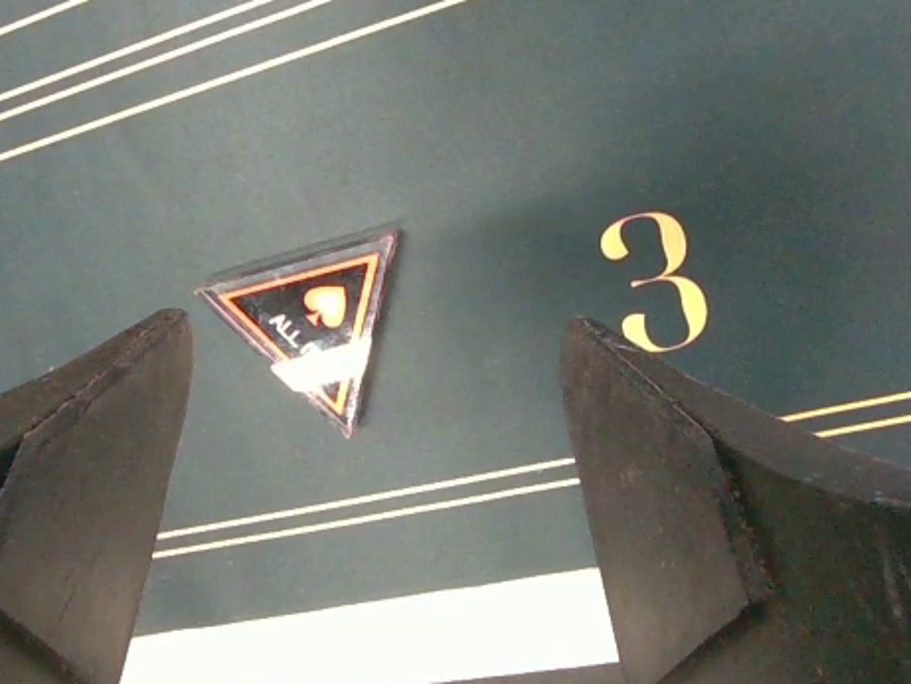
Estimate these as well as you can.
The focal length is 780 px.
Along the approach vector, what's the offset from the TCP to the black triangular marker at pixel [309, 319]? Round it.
~6 cm
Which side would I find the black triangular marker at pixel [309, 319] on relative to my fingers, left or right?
left
